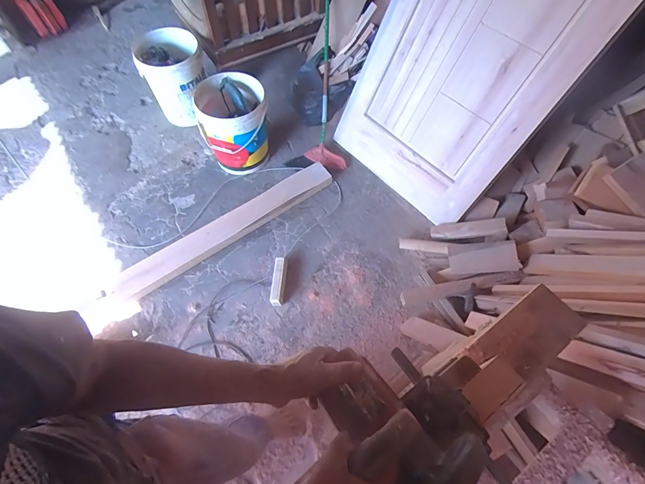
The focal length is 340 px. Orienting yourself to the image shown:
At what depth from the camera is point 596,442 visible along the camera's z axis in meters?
0.681

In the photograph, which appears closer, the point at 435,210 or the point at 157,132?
the point at 435,210

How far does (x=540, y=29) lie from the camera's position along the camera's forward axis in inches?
45.44

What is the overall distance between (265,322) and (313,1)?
5.543ft

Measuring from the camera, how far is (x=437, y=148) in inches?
59.64

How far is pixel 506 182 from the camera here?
5.120ft

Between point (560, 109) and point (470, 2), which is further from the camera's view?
point (560, 109)

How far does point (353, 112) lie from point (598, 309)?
4.304 ft

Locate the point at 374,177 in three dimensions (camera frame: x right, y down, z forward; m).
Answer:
(0.261, -0.326, 1.717)

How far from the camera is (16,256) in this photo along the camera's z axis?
1.500m

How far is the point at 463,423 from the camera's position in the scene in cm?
48.3

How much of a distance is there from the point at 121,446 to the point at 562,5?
1.607 metres

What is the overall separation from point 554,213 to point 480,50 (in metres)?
0.725

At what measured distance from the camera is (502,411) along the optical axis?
0.620 metres

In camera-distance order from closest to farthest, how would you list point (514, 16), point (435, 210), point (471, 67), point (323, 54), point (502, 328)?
point (502, 328) < point (514, 16) < point (471, 67) < point (435, 210) < point (323, 54)

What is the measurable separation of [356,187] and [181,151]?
91.8 centimetres

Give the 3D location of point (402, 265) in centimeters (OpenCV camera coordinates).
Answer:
(35.2, 10.3, 149.9)

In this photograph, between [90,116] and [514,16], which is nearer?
[514,16]

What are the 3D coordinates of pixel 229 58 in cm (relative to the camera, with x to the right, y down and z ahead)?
(-49.1, -96.4, 179.0)

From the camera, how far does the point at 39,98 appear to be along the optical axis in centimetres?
184.2

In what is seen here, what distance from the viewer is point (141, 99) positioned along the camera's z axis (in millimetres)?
1847

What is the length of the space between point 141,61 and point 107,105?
50.0 cm

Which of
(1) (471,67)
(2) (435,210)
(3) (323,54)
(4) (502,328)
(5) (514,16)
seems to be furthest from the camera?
(3) (323,54)
